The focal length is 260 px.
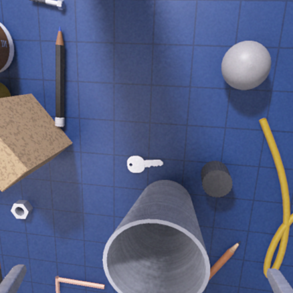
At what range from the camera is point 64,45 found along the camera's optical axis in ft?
0.858

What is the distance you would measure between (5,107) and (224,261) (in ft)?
0.898

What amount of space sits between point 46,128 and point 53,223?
128 millimetres

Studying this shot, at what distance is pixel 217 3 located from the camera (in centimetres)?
23.1

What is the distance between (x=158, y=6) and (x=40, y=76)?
13.6cm

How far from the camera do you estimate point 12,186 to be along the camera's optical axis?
1.038 feet

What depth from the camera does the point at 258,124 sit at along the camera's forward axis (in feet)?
0.832

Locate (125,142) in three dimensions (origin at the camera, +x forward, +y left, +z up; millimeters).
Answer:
(280, 22, 4)

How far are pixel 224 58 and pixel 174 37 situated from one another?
53 millimetres

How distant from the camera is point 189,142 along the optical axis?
26.9 cm

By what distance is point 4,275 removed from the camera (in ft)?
1.176

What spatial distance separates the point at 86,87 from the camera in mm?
270

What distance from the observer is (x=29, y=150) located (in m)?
0.224

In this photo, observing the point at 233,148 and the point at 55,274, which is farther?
the point at 55,274

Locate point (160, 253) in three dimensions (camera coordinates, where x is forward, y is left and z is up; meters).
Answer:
(0.258, -0.014, -0.105)
